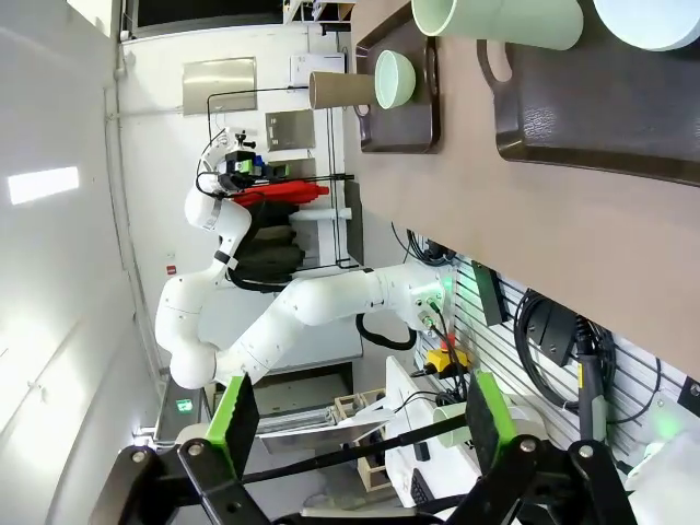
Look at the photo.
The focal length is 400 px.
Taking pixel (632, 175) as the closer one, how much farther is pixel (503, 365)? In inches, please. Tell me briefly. Just about 19.5 in.
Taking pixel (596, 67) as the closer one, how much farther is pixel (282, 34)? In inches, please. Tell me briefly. Just about 136.9 in.
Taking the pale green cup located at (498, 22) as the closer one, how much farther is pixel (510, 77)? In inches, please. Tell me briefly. Just about 6.3 in.
